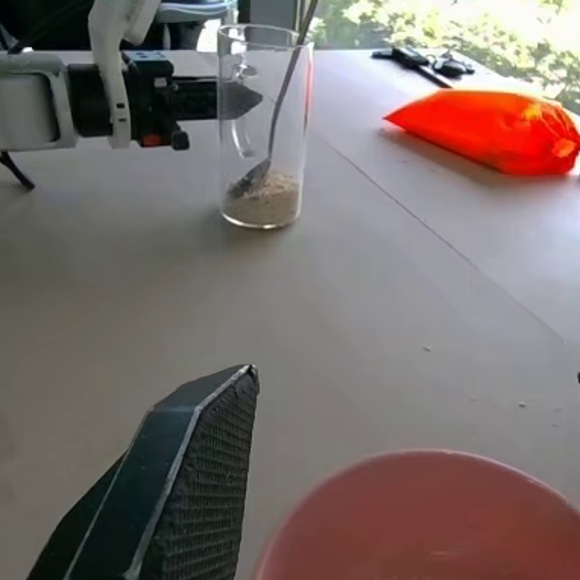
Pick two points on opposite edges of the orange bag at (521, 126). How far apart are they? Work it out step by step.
Real size ≈ 7.4 cm
Edge pixels: (513, 174), (527, 96)
Apparent size = √((527 − 513)² + (174 − 96)²) = 79 px
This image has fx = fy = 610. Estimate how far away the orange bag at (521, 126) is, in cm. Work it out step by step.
Distance from the camera = focal length × real size / apparent size = 610 × 7.4 / 79 = 57.1 cm
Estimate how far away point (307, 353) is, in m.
0.346
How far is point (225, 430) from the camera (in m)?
0.086
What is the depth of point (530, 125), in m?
0.567
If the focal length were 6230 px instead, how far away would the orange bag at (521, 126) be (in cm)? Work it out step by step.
Distance from the camera = focal length × real size / apparent size = 6230 × 7.4 / 79 = 583.6 cm
